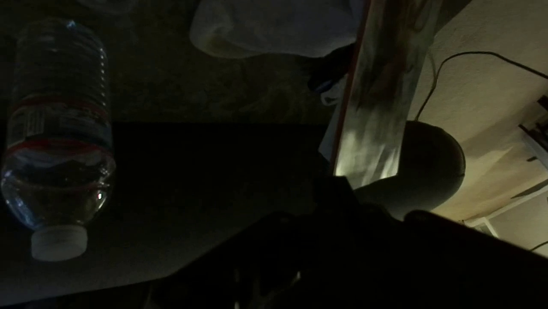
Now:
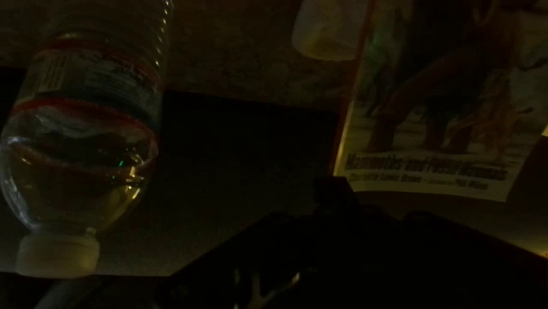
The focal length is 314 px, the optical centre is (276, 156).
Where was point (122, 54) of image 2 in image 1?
[81, 103]
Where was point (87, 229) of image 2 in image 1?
[77, 221]
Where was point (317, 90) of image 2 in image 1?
[233, 107]
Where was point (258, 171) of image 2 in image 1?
[195, 179]
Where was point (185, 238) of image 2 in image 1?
[139, 244]
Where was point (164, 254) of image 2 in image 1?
[122, 262]
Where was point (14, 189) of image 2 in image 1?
[19, 204]
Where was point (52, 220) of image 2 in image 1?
[51, 219]
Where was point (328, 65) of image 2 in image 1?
[237, 88]
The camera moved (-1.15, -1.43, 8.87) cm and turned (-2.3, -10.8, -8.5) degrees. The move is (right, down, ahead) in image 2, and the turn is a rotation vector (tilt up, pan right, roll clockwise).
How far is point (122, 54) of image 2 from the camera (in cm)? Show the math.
In image 1: (81, 103)
Lens distortion: small
Corrected for the turn = (81, 103) rotated by (2.3, 10.8, 8.5) degrees = (163, 73)
Shift in x = 163 - 122 = 41 px
Pixels from centre = 163 - 276 = -113 px
Depth = (focal length * move right - pixels from centre * move ahead) / shift = (314 * (-1.15) - (-113) * 8.87) / 41 = (-361.1 - (-1002.31)) / 41 = 641.21 / 41 = 15.6 cm
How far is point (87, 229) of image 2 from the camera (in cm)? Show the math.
In image 1: (77, 221)
Lens distortion: small
Corrected for the turn = (77, 221) rotated by (2.3, 10.8, 8.5) degrees = (147, 180)
Shift in x = 147 - 87 = 60 px
Pixels from centre = 147 - 276 = -129 px
Depth = (focal length * move right - pixels from centre * move ahead) / shift = (314 * (-1.15) - (-129) * 8.87) / 60 = (-361.1 - (-1144.23)) / 60 = 783.13 / 60 = 13.1 cm
